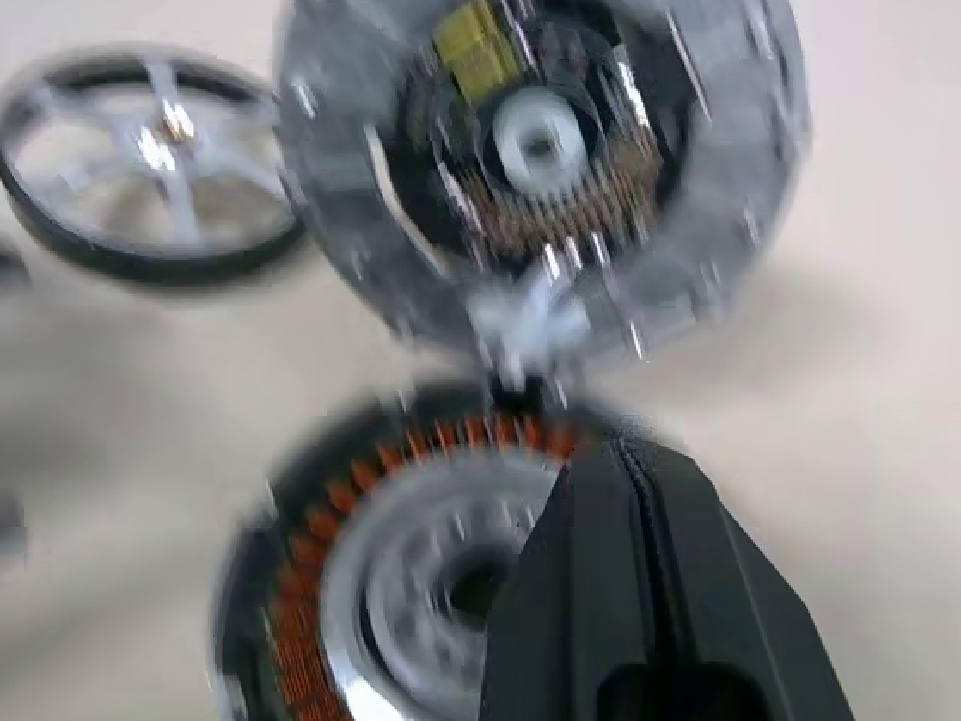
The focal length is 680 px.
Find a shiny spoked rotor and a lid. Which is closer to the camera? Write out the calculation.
Shiny spoked rotor: at (140, 157), depth ≈ 19.6 cm
Lid: at (540, 166), depth ≈ 13.2 cm
Depths: 13.2 < 19.6
Answer: lid
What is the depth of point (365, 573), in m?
0.130
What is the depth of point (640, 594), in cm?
6.5
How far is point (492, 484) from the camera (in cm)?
14.2
